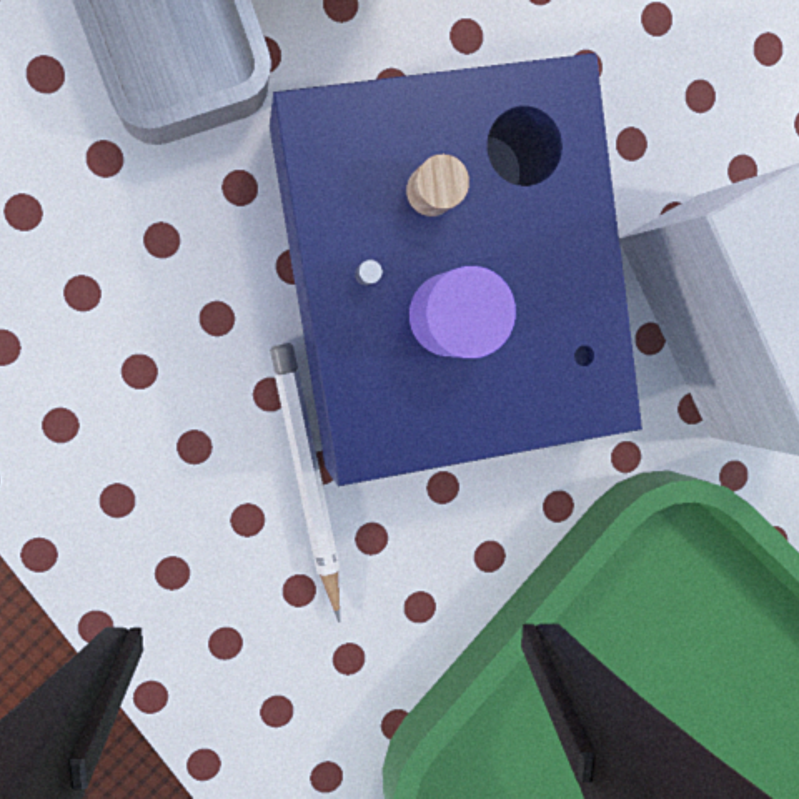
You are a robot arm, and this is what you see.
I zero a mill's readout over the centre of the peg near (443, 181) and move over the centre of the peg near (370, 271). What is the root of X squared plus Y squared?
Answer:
29 mm
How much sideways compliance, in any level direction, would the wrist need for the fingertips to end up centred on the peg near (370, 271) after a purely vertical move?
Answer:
67 mm
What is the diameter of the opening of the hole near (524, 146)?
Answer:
22 mm
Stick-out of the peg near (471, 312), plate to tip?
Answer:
20 mm
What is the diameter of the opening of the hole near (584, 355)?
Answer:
6 mm
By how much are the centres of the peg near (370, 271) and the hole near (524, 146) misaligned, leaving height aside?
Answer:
57 mm
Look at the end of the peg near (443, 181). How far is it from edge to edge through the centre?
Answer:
14 mm
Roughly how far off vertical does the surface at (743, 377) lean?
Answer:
0°
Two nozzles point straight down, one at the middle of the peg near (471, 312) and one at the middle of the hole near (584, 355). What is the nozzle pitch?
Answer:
41 mm
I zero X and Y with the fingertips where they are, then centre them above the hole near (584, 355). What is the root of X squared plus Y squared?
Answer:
93 mm
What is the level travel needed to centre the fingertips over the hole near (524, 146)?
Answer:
119 mm
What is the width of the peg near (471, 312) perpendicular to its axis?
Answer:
23 mm
